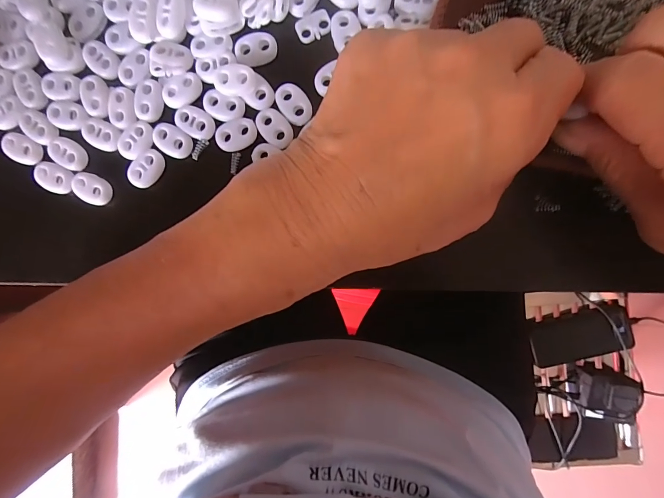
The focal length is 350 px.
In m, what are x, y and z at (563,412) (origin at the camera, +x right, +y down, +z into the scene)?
(0.406, 0.286, 0.615)

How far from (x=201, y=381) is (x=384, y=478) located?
0.184 metres

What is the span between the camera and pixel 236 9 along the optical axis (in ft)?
0.579

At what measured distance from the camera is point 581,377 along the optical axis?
582mm

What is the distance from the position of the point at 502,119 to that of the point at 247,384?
0.890 feet

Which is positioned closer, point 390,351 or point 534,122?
point 534,122

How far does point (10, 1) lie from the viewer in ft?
0.633

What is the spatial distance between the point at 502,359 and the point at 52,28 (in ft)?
1.576

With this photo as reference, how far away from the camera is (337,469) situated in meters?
0.225

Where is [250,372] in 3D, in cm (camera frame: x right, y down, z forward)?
(-7.2, 10.9, 30.9)

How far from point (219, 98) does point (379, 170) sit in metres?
0.115

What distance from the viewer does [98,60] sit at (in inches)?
7.59

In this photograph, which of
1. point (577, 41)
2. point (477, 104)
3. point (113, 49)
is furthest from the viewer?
point (113, 49)

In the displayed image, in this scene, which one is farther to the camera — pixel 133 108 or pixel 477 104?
pixel 133 108

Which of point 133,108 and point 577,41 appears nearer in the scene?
point 577,41

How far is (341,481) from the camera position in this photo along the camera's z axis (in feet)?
0.725

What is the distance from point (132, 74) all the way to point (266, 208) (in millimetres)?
132

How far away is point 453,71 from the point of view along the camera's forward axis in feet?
0.363

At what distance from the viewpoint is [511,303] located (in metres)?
0.418

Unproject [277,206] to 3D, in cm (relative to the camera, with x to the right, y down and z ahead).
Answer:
(-2.0, -1.5, 12.8)

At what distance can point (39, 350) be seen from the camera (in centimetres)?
13.2

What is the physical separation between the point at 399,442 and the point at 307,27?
0.861 ft

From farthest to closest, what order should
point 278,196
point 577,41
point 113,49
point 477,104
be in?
1. point 113,49
2. point 577,41
3. point 278,196
4. point 477,104
